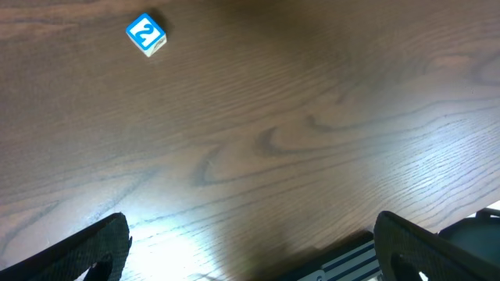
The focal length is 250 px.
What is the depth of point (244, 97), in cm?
33.0
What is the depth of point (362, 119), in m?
0.38
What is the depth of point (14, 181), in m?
0.28
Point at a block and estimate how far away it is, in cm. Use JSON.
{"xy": [146, 33], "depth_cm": 26.7}
